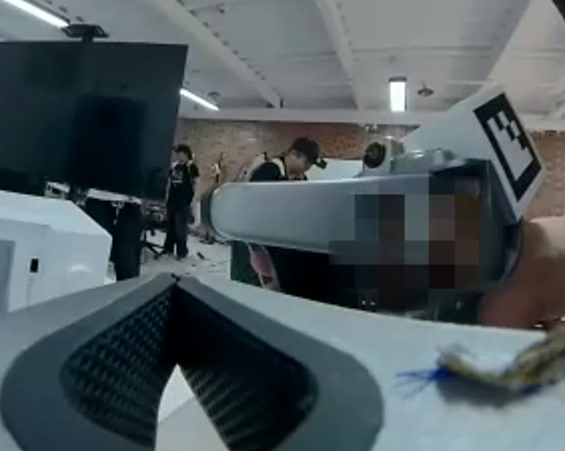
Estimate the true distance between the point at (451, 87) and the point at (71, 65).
490.8 cm.
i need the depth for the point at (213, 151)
498.5 cm.
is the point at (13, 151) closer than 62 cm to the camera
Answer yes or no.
No.
